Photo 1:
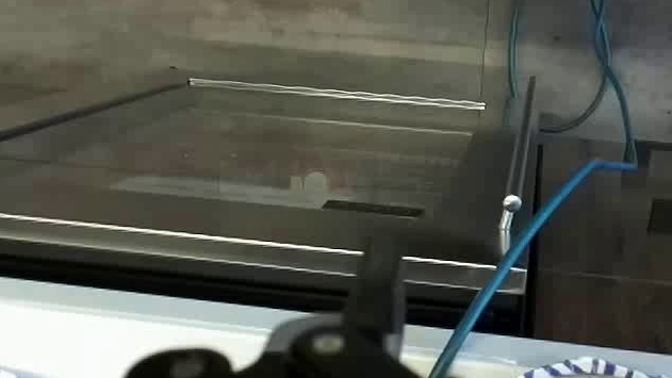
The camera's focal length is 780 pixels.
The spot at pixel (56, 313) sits 51.0 cm from the camera.
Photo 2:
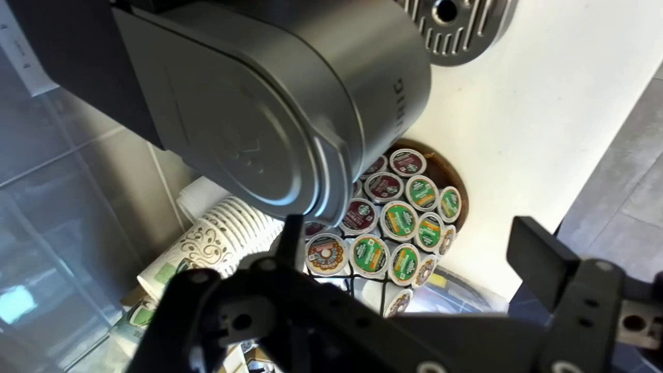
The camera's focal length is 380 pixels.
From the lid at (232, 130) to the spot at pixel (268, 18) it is 6.6 cm.
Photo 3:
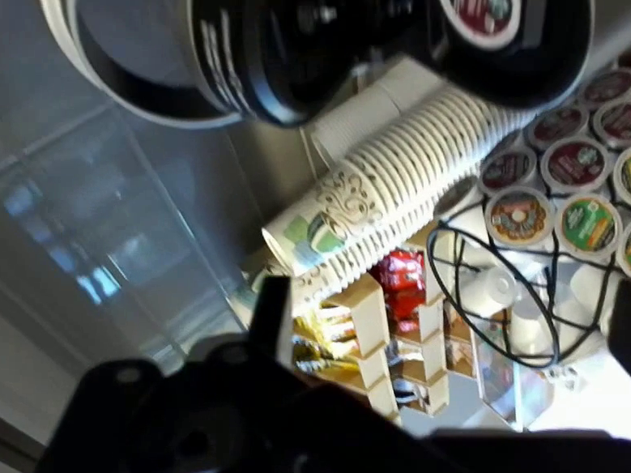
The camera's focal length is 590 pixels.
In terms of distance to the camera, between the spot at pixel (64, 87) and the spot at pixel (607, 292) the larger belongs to the spot at pixel (64, 87).
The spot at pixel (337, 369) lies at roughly 96.0 cm from the camera.
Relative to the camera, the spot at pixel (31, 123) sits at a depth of 60.8 cm.
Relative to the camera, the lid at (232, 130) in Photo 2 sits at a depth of 22.5 cm.
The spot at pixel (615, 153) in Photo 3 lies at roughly 45.1 cm from the camera.
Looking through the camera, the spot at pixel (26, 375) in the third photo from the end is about 53.2 cm away.
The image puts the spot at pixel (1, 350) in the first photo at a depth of 53.0 cm.
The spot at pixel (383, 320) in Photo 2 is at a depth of 8.5 cm.
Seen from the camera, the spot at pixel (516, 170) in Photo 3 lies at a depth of 46.6 cm.
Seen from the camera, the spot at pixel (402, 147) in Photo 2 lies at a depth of 55.4 cm.
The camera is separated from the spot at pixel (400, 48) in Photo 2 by 23.8 cm.
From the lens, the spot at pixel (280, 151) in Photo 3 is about 82.1 cm away.
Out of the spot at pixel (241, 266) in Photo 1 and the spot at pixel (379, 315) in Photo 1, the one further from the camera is the spot at pixel (241, 266) in Photo 1.
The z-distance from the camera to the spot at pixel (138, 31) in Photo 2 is 23.0 cm.
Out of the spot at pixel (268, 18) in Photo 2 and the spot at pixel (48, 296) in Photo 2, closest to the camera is the spot at pixel (268, 18) in Photo 2.
